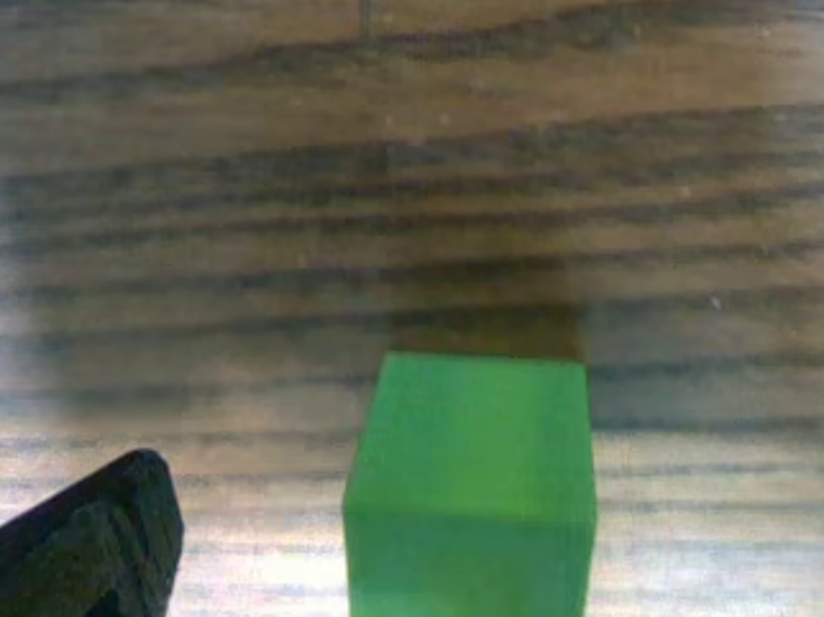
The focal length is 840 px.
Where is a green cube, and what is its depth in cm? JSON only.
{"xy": [472, 480], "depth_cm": 8.8}
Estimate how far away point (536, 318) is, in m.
0.104
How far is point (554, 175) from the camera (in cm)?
9.5
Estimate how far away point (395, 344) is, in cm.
10.6
